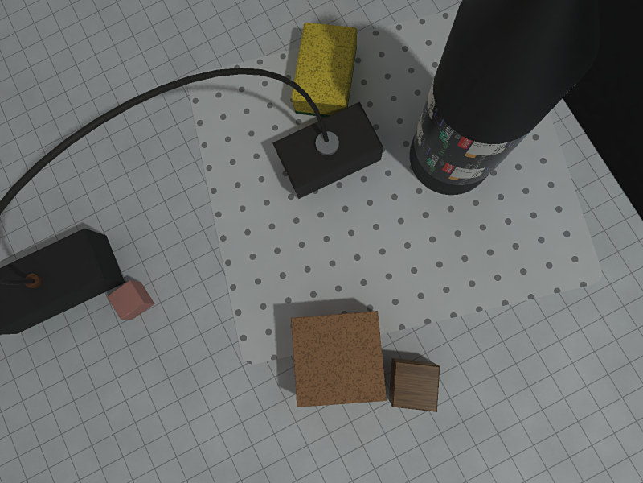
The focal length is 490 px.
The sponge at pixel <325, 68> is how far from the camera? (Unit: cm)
About 51.4 centimeters

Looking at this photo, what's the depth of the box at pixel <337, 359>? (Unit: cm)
About 45.1 centimeters

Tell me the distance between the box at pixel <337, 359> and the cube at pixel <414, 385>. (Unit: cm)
About 7.6 centimeters

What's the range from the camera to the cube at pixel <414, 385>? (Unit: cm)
About 45.7 centimeters

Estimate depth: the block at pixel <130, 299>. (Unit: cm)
About 49.9 centimeters

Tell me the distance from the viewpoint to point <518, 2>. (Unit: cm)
About 25.9 centimeters

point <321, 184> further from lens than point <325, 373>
Yes

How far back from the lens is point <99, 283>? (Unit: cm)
About 48.9 centimeters

